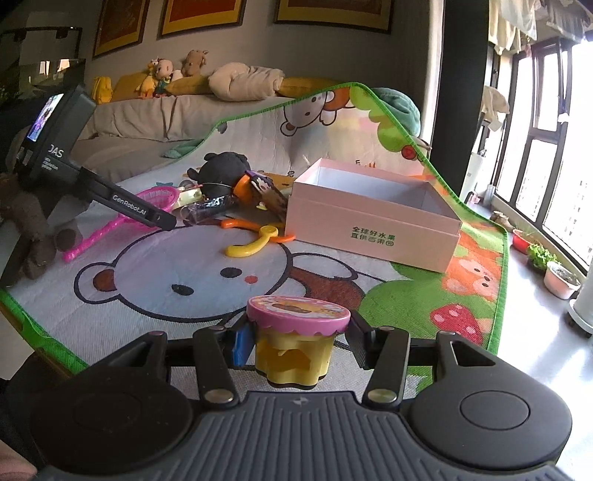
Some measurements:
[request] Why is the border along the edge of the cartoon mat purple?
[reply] The mat's border is green, not purple.
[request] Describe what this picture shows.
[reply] A black gripper holds a small yellow container with a pink lid in front of a cartoon mat with a pink box and assorted items on it, with a sofa behind and windows to the right.
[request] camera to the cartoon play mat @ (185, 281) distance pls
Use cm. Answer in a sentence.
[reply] Looking through the camera, the cartoon play mat @ (185, 281) is about 23.3 centimetres away.
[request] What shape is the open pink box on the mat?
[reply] Rectangular
